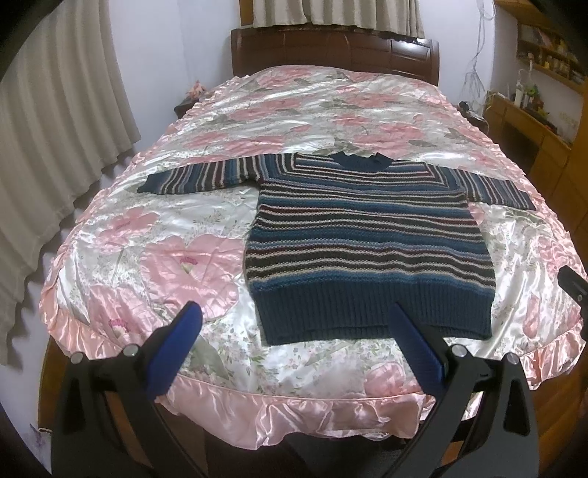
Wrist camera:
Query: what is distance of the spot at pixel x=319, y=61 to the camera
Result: The spot at pixel x=319, y=61 sits about 136.6 centimetres away.
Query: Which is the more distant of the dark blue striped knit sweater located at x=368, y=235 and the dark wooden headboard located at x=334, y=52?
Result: The dark wooden headboard, I'd say.
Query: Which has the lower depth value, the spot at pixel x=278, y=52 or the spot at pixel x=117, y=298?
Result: Looks like the spot at pixel x=117, y=298.
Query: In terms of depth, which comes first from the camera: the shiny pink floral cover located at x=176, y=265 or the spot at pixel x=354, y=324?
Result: The spot at pixel x=354, y=324 is in front.
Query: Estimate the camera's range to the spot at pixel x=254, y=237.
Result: I'd estimate 40.6 centimetres.
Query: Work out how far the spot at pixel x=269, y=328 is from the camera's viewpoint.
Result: Maybe 30.6 centimetres.
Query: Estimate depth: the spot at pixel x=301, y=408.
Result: I'd say 24.8 centimetres.
